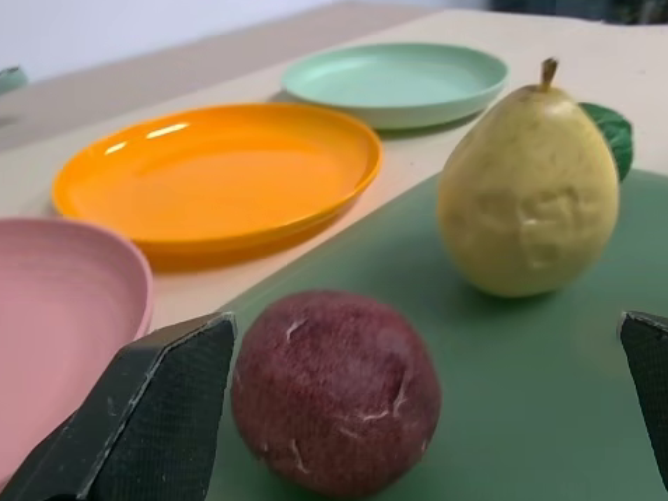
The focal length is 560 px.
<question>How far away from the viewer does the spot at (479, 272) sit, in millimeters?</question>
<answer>211 millimeters</answer>
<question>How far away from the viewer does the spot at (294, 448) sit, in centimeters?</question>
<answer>14.1 centimeters</answer>
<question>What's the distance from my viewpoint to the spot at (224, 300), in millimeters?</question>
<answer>260 millimeters</answer>
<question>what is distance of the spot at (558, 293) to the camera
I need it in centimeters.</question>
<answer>23.4 centimeters</answer>
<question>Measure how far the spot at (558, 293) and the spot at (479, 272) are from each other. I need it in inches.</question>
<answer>1.9 inches</answer>
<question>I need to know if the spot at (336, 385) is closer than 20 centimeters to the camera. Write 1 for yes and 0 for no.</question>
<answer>1</answer>
